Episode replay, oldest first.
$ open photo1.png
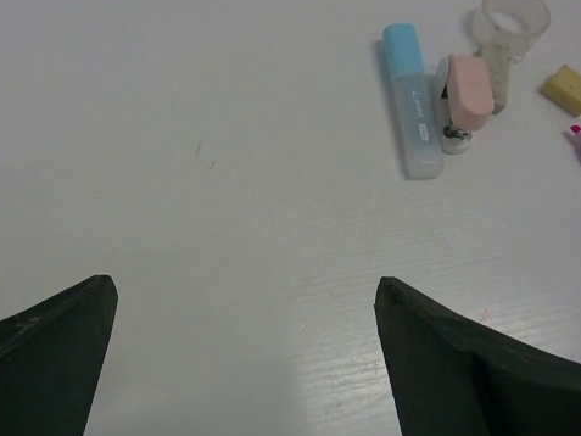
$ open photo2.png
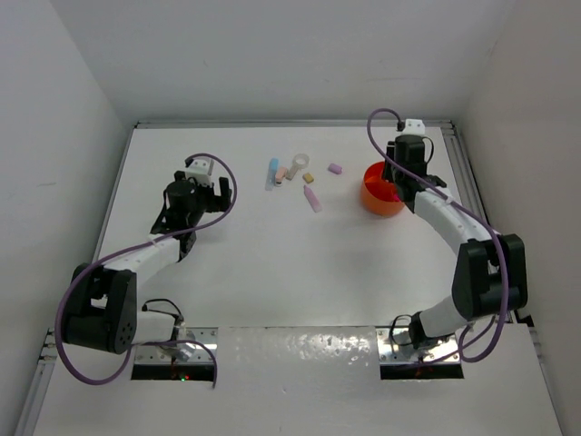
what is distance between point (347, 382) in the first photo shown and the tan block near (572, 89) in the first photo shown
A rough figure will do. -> 25cm
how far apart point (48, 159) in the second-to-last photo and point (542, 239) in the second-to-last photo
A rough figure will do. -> 32cm
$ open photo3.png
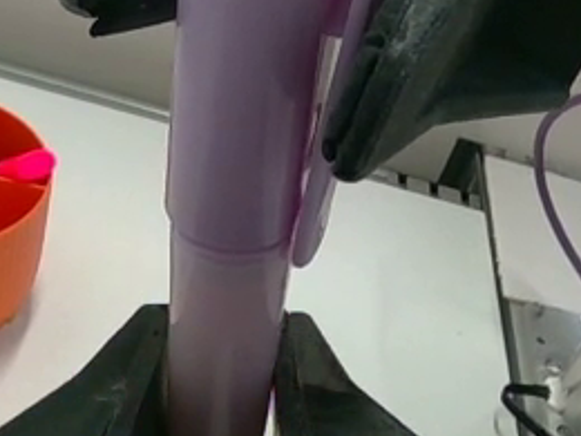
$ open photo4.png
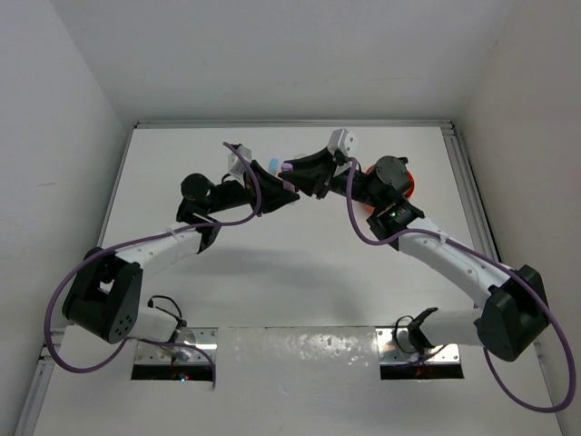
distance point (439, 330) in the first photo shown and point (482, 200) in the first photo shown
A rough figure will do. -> 24cm
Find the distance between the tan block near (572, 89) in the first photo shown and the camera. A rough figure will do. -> 34cm
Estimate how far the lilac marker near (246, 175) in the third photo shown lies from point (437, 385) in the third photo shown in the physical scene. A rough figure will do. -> 50cm
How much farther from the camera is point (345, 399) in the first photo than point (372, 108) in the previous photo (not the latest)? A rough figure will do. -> 18cm
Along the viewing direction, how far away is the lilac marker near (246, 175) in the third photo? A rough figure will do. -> 10cm
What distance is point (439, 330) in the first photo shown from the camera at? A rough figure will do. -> 10cm
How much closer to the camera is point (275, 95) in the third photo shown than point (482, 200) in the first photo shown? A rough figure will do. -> 22cm
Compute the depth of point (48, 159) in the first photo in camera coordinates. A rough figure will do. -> 30cm
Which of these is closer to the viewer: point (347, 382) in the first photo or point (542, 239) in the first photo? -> Point (347, 382) in the first photo
